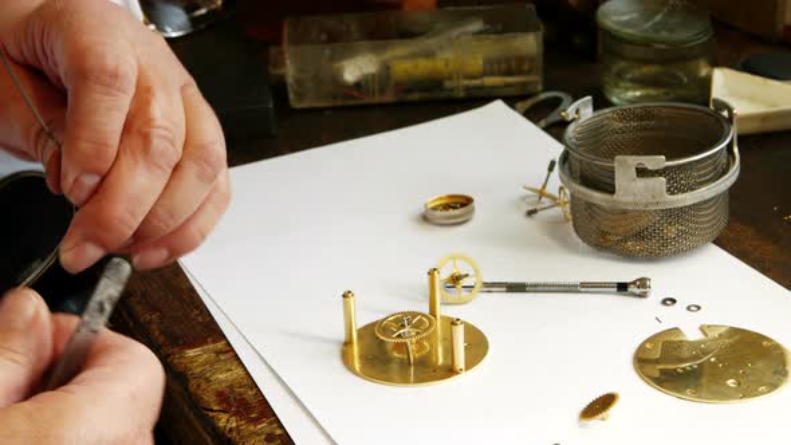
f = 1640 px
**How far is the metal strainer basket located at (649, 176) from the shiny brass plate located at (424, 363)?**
The distance is about 4.8 inches.

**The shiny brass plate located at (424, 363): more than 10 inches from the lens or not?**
yes

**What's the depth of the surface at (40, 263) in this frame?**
The surface at (40, 263) sits about 28.7 inches away.

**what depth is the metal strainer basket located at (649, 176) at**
Maybe 26.6 inches.

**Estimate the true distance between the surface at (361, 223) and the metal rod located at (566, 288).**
Around 4.6 inches, point to point.

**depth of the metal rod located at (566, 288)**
Around 26.7 inches.

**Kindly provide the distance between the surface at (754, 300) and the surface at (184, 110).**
approx 9.5 inches

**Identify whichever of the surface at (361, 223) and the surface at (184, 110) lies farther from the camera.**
The farther one is the surface at (361, 223).

